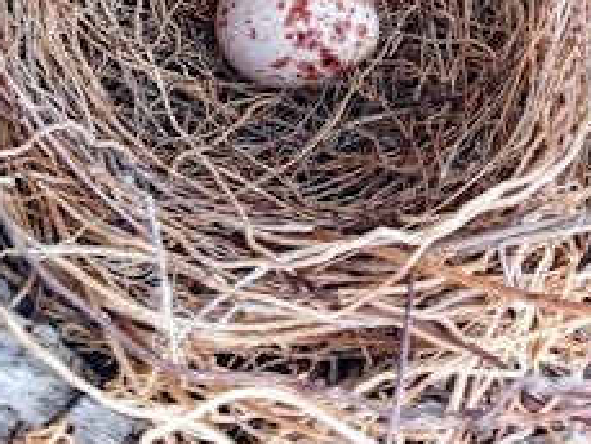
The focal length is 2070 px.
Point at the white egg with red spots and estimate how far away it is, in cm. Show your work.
Location: (295, 24)
Opposite edges: (215, 19), (380, 29)
Size in the image = √((380 − 215)² + (29 − 19)²) = 165 px
True size ≈ 2.4 cm
Distance = focal length × true size / size in the image = 2070 × 2.4 / 165 = 30.1 cm
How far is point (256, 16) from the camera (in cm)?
30.0
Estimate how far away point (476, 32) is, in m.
0.301
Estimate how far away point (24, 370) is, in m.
0.244
